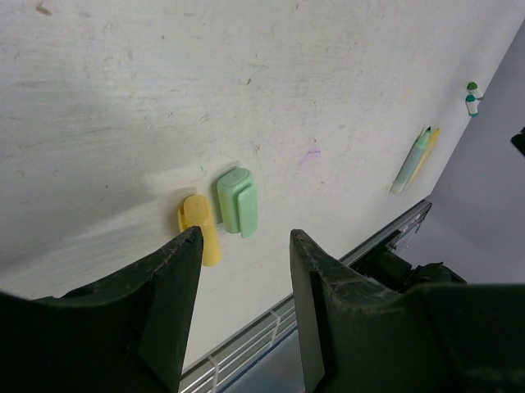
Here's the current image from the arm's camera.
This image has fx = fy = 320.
Q: Now find how far the pen cap at (x=235, y=186) is from the yellow marker at (x=194, y=213). (Unit: mm)
A: 29 mm
Q: Which is closer: the green marker at (x=418, y=149), the yellow marker at (x=194, y=213)?
A: the yellow marker
Q: What would you say the width of the pen cap at (x=235, y=186) is (mm)?
A: 22 mm
